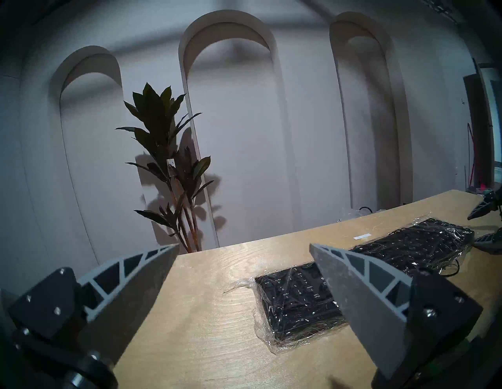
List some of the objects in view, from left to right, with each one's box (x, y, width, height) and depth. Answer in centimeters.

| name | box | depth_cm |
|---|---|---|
| green potted plant | [117, 83, 96, 170] | 146.4 |
| black keyboard | [255, 263, 89, 79] | 25.3 |

